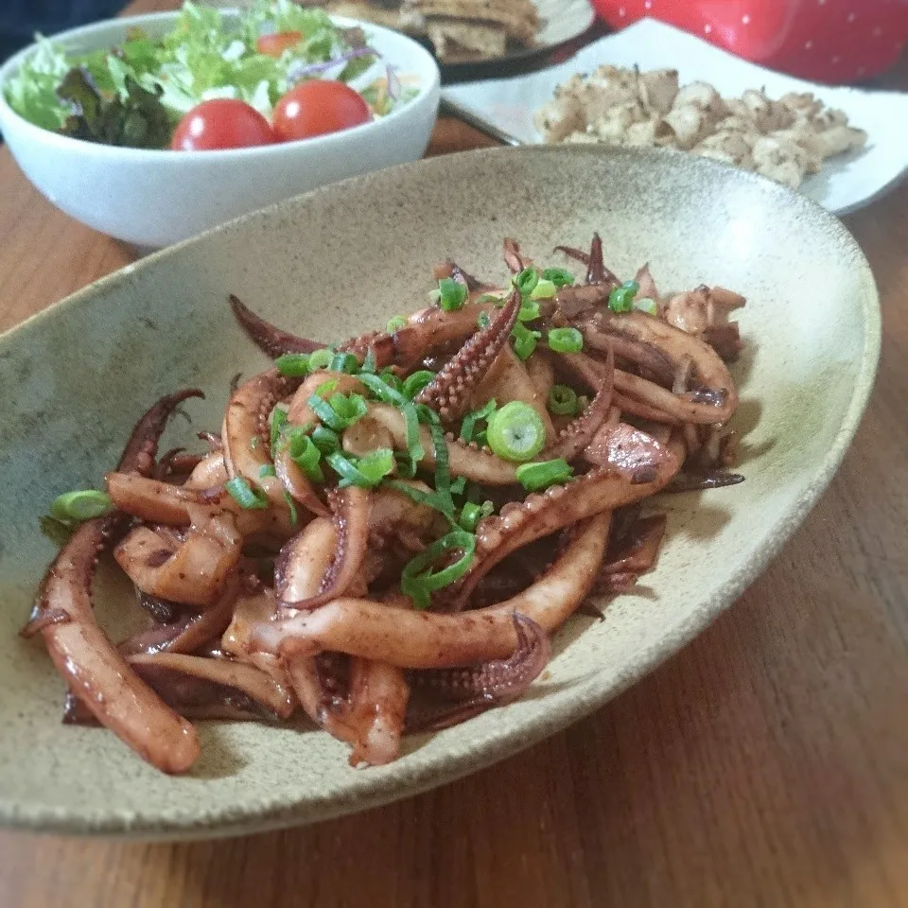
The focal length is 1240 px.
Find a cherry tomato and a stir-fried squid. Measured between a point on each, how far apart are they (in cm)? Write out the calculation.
Cherry tomato: at (221, 127), depth: about 38.1 cm
Stir-fried squid: at (397, 514), depth: about 24.9 cm
Offset across the image: about 12.8 cm
Depth offset = 38.1 - 24.9 = 13.2 cm
Distance = sqrt(offset across the image^2 + depth offset^2) = sqrt(12.8^2 + 13.2^2) = 18.4 cm
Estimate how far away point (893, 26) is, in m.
0.503
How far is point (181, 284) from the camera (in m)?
0.306
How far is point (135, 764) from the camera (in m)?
0.215
